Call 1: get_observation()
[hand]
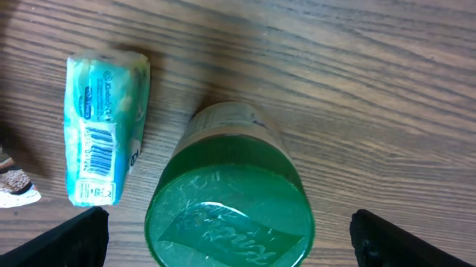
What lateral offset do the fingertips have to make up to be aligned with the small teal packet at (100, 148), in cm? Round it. Around 7 centimeters to the left.
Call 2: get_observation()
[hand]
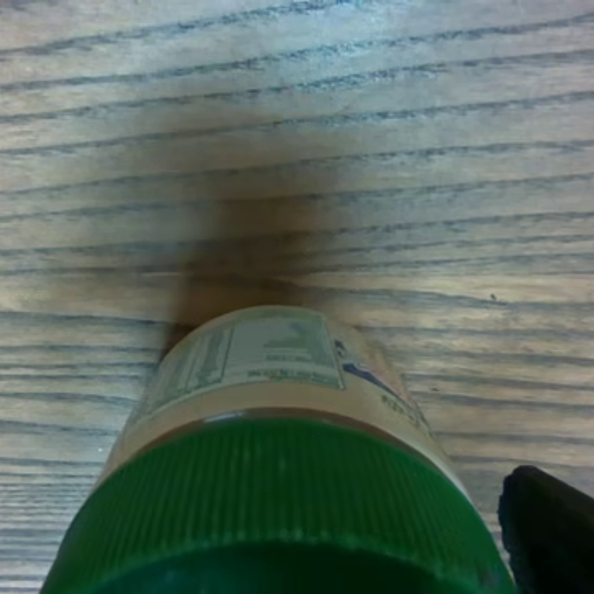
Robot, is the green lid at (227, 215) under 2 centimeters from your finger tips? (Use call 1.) Yes.
